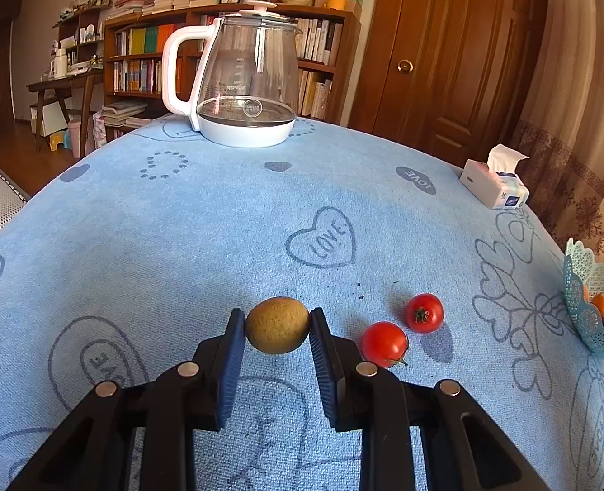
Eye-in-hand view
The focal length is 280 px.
### What's the front-to-back distance from the blue desk located at <189, 241> to the tissue pack located at <495, 184>, relative to the camera?
Around 17.3 centimetres.

### Work out whether the brownish-green kiwi located at <277, 326> or point <211, 21> is the more distant one.
Point <211, 21>.

### Depth of point <411, 269> from the viewer?
Around 23.2 centimetres.

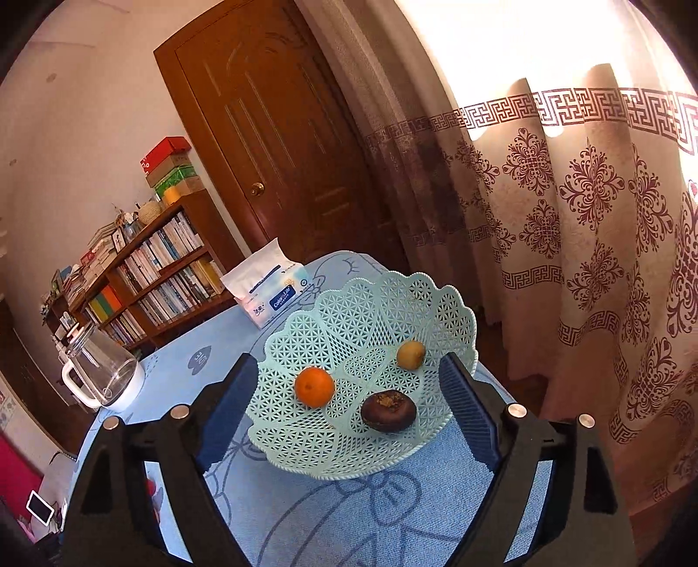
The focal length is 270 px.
### What's the front-to-back distance from the basket located at <436, 305> to point <467, 157>, relative to the camera?
Around 46.2 centimetres.

### Work out whether point <536, 205> or point <213, 307> is the more distant one.
Point <213, 307>.

### Depth of point <539, 259> from the viewer?
Around 52.4 centimetres.

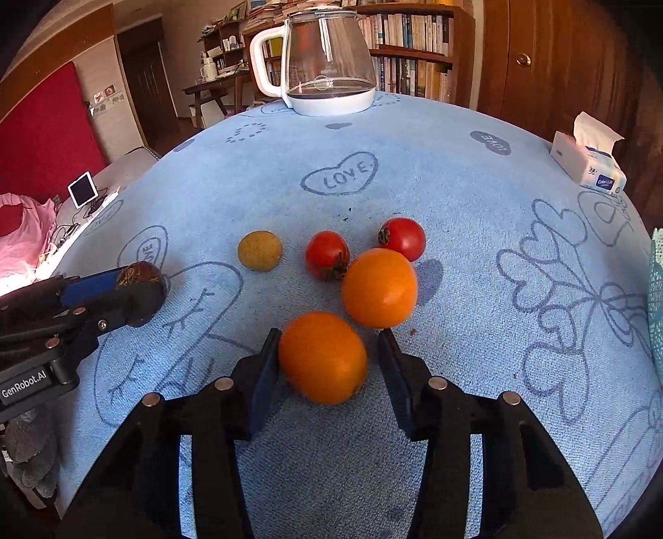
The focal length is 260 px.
### What's the front-to-back distance from point <542, 231> to point <250, 180>, relative to the camera?
Around 7.2 centimetres.

### Work out whether point <145, 209> or the small tan fruit located at <260, 251> is the more distant one.
Point <145, 209>.

### Depth of point <181, 109> from the viewer?
Around 328.4 centimetres.

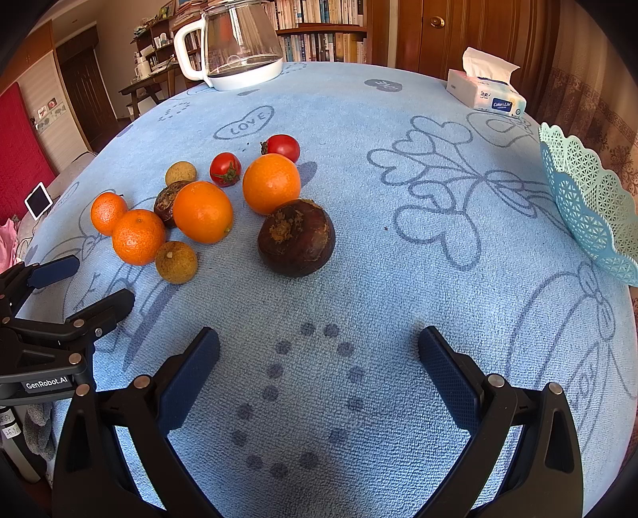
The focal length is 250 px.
### What's the front-to-back distance from point <192, 197> to the tomatoes located at <225, 169>, relative to the camera?
Around 3.7 centimetres.

### Work out whether the blue-clothed table located at <359, 259> or point <431, 171> is the more distant one.
Point <431, 171>.

### Depth of point <278, 321> from the viewer?
Around 11.9 centimetres.

